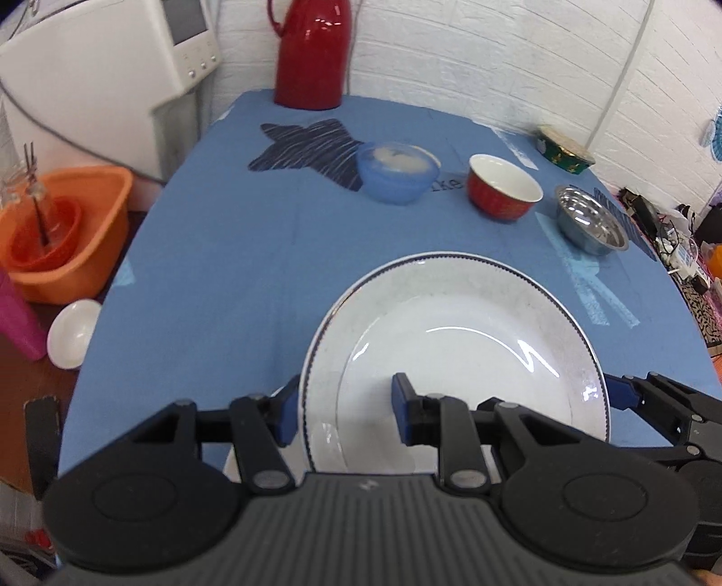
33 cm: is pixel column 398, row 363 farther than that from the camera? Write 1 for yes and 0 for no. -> 0
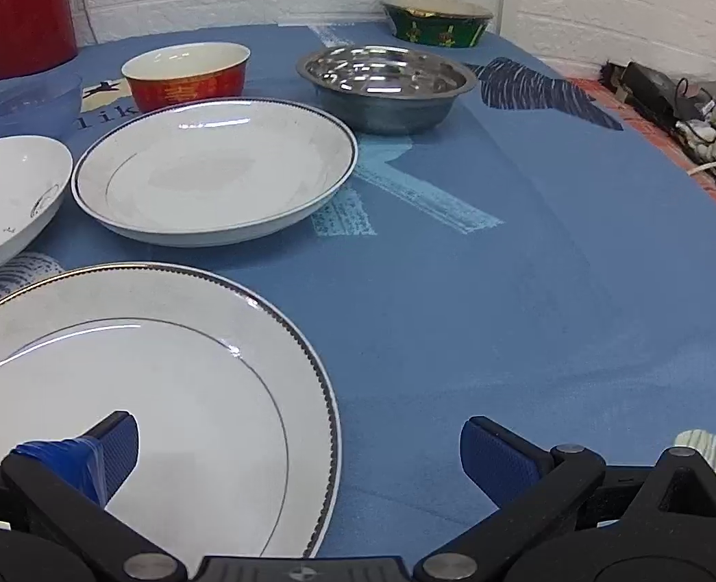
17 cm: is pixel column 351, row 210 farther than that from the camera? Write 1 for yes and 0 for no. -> 1
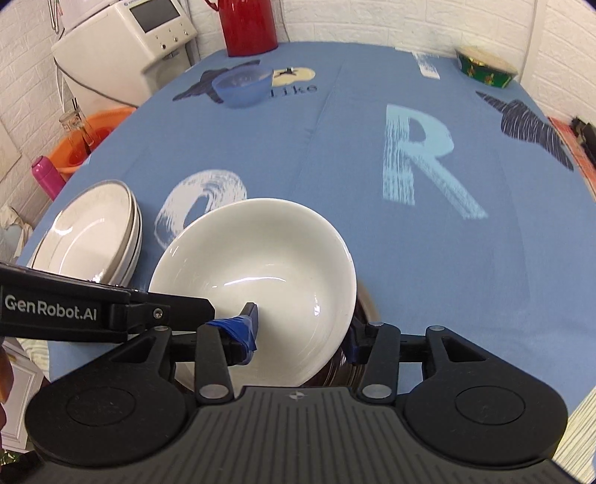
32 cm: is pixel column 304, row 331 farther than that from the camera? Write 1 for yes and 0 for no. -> 0
